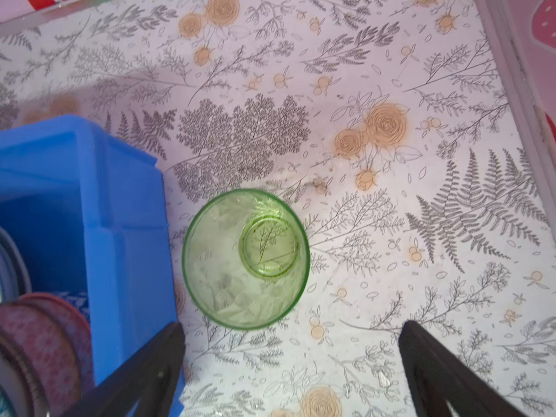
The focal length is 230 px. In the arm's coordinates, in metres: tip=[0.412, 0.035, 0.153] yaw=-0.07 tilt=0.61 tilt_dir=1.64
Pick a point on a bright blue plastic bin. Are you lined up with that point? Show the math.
Bright blue plastic bin: pixel (125, 202)
Where the gripper would land if it went straight down: (297, 302)
Error right in the image ≈ -0.138 m
Error up in the image ≈ 0.064 m
Image right, in the arm's axes = (cos(yaw), sin(yaw)) = (cos(-0.07), sin(-0.07)) = (0.998, -0.070)
Image up, in the arm's axes = (-sin(yaw), cos(yaw)) = (0.070, 0.998)
Move = error right × image right + error up × image up = -0.138 × (0.998, -0.070) + 0.064 × (0.070, 0.998) = (-0.133, 0.074) m
New position = tip + move = (0.412, 0.035) + (-0.133, 0.074) = (0.279, 0.109) m
Length of the move = √((-0.133)² + 0.074²) = 0.152 m
Lined up (within 0.02 m)? 0.152 ≥ 0.02, so no
